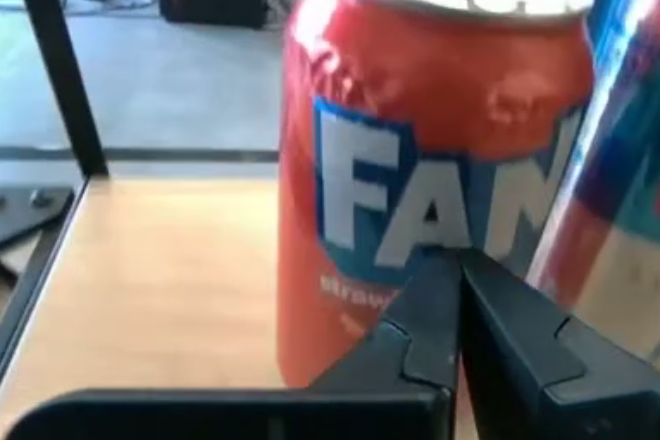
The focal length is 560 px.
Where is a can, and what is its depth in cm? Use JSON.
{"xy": [436, 57], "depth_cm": 9.0}
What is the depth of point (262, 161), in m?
1.815
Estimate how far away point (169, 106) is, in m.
2.000
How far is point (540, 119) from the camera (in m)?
0.098
